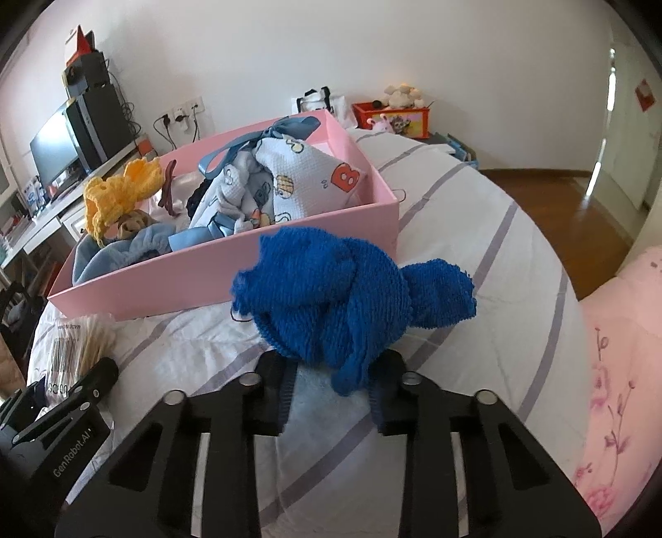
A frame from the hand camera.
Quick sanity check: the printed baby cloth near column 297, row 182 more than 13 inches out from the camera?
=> No
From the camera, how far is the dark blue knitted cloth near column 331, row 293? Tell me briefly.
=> Close to 3.1 inches.
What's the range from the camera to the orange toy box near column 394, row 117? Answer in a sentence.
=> I'd say 39.7 inches.
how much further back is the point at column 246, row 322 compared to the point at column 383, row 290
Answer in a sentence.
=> My estimate is 2.2 inches.
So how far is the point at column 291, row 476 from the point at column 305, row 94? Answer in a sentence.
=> I get 51.1 inches.
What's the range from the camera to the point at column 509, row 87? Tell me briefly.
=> Looks like 40.1 inches.
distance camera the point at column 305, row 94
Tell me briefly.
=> Estimated at 39.7 inches.
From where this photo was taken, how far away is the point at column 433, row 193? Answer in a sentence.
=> I'd say 7.9 inches.
